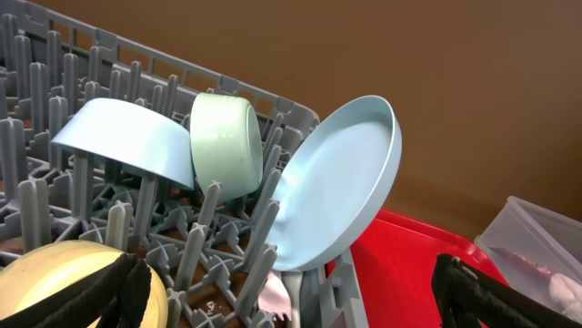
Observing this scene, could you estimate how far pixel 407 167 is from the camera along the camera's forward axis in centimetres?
67.5

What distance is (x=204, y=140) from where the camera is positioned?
0.847 feet

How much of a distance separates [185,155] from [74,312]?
0.194 metres

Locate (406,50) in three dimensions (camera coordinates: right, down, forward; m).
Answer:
(0.214, -0.213, 0.546)

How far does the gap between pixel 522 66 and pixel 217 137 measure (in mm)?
617

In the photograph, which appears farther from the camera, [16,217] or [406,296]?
[406,296]

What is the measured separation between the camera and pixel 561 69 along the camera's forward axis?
0.568 metres

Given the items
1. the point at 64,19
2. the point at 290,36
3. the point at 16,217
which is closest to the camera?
the point at 16,217

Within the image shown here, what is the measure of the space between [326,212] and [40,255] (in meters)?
0.204

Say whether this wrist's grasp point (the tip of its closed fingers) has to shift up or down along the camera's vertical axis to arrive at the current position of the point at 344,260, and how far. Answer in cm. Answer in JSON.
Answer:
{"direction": "down", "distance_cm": 3.6}

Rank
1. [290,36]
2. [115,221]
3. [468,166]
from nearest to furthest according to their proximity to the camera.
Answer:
[115,221], [290,36], [468,166]

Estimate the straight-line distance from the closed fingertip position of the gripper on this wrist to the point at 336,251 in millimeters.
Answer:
125

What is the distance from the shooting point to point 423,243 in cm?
46.0

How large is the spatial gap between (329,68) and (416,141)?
25.3 centimetres

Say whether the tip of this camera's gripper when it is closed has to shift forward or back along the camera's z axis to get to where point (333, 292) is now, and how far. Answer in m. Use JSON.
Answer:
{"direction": "forward", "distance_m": 0.121}

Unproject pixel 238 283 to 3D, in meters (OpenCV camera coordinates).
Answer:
(-0.050, 0.112, 0.279)

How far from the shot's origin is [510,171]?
0.684 metres

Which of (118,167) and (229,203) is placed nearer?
(118,167)

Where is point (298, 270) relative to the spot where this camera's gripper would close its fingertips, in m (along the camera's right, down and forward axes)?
(0.006, 0.048, 0.133)

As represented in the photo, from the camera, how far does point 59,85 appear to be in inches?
16.10

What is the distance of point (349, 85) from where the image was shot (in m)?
0.578

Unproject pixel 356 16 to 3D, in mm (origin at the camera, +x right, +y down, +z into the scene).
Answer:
(113, -260, 516)

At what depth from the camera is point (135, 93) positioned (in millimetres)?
428

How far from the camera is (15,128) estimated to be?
212 millimetres

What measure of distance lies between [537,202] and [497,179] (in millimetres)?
145

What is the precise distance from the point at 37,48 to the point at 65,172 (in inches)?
10.22

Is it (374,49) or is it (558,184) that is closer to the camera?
(374,49)
